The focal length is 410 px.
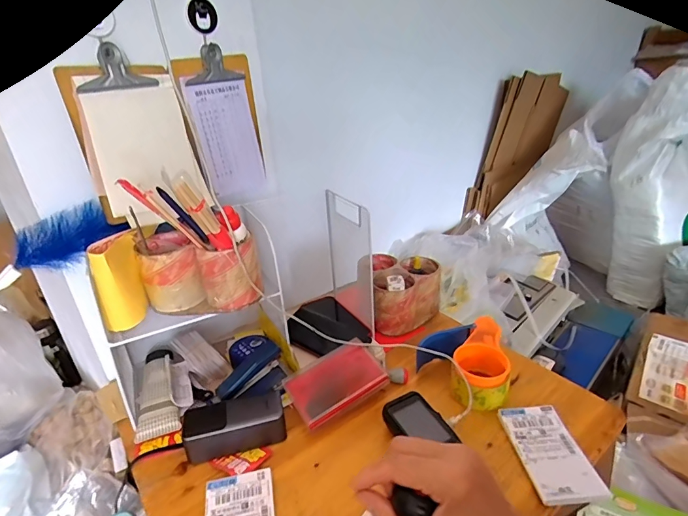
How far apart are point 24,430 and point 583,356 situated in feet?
4.511

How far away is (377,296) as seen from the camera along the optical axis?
2.343 feet

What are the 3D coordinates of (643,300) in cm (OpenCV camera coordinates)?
(109.6, 15.7, 150.4)

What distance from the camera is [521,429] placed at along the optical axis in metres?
0.541

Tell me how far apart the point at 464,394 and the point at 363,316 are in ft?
0.768

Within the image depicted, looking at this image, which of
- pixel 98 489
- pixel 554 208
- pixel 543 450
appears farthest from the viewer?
pixel 554 208

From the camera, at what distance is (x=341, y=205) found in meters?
0.734

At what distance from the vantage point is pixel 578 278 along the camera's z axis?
1.524 m

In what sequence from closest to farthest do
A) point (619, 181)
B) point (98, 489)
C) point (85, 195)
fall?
1. point (85, 195)
2. point (98, 489)
3. point (619, 181)

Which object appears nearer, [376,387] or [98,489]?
[376,387]

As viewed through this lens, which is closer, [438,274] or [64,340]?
[438,274]

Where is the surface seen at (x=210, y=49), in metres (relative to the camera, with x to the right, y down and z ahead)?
(-0.208, -0.324, 0.638)

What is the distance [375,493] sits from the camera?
0.944 ft

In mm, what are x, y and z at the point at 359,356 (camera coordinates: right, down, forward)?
(23, 150, 623)

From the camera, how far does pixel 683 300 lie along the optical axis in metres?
1.401

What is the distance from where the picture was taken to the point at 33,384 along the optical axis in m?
0.794

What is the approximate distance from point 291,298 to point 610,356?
992 mm

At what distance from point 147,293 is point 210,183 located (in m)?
0.207

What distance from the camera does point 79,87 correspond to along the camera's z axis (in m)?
0.522

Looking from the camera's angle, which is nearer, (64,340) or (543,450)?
(543,450)

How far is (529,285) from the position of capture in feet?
4.161

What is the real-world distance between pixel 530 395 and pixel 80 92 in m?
0.741

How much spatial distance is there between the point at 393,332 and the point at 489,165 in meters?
1.164
